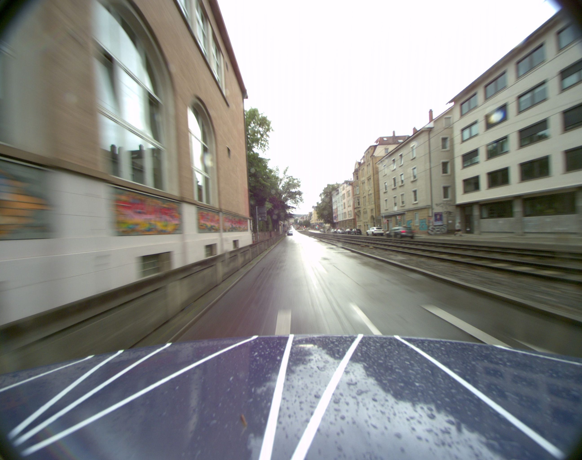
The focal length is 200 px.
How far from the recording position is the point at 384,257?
9.58 m

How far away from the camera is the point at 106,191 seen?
4675 millimetres

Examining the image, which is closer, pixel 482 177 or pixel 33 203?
pixel 33 203

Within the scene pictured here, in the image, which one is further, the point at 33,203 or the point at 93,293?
the point at 93,293

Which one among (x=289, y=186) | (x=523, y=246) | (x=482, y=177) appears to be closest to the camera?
(x=523, y=246)

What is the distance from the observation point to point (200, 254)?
9079 millimetres

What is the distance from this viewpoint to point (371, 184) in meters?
47.6

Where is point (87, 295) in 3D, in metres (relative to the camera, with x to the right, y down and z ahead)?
(-3.99, 1.22, 3.99)

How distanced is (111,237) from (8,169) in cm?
199

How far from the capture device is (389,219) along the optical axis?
36813 mm

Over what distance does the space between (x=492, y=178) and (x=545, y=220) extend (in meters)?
10.9

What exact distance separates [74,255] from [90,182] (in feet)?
4.89

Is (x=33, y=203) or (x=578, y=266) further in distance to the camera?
(x=578, y=266)

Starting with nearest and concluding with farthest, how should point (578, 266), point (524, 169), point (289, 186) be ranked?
point (578, 266)
point (524, 169)
point (289, 186)

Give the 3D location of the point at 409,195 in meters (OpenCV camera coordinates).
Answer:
(18.60, -5.80, 32.39)

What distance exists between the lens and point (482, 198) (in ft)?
70.7

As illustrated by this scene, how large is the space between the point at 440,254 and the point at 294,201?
43117mm

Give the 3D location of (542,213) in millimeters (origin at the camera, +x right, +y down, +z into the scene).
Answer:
(20914, -1569, 17072)

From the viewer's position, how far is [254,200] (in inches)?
946

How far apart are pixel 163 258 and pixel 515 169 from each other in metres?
28.3

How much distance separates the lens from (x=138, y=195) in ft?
18.5

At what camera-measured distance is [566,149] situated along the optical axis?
1516 centimetres

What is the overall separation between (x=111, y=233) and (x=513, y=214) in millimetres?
28970
